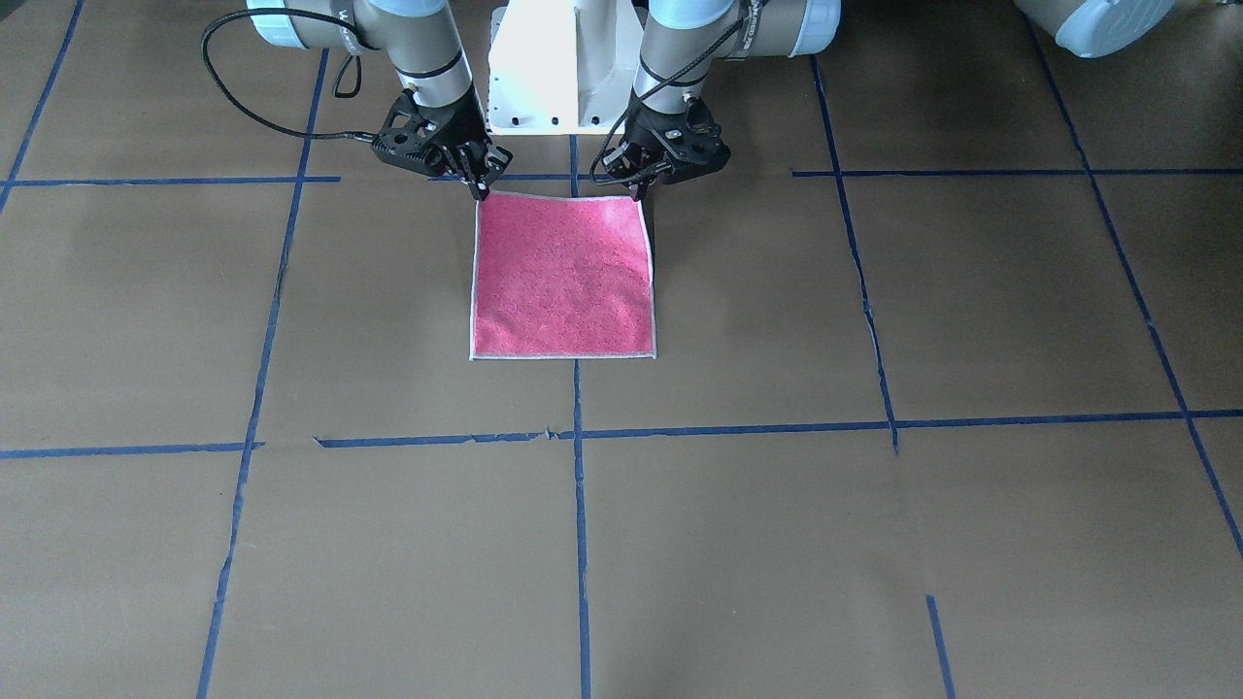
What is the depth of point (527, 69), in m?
1.058
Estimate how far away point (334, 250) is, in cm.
92.4
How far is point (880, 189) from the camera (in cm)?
101.2
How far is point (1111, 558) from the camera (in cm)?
80.0
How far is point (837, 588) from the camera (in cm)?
77.0
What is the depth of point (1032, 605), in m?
0.775
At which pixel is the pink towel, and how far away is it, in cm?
(554, 278), 91.8 cm
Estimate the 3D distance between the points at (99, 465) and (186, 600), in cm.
20.6
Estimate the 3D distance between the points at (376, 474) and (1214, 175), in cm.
133.2
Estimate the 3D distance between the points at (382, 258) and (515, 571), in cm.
46.1
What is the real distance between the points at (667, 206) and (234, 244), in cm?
60.6
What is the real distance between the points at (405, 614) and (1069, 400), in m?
0.869
